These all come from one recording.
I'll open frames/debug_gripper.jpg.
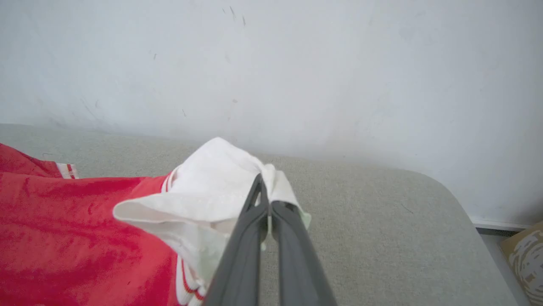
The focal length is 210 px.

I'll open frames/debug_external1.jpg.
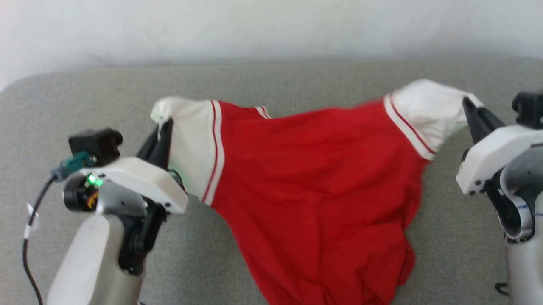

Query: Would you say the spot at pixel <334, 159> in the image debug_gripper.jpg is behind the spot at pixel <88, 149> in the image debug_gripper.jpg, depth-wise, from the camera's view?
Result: Yes
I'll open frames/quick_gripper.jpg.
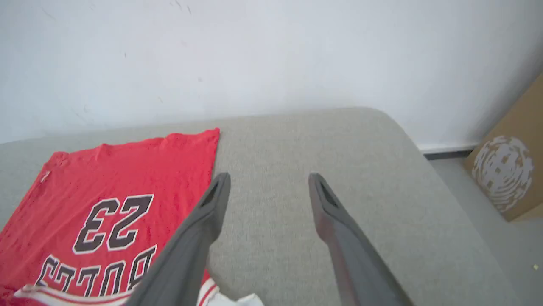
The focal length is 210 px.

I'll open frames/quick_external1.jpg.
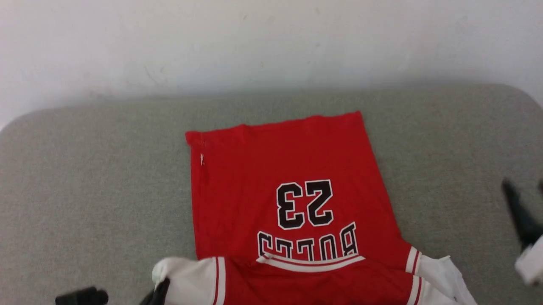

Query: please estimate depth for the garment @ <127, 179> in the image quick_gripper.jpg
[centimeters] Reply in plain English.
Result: Depth: 35.2cm.
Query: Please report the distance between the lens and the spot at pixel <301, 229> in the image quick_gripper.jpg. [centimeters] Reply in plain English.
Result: It's about 27.4cm away.
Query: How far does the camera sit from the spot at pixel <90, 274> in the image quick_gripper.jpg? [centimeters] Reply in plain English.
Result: Estimated at 25.0cm.
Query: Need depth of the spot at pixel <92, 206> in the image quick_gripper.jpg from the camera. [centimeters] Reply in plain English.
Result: 31.7cm, roughly.
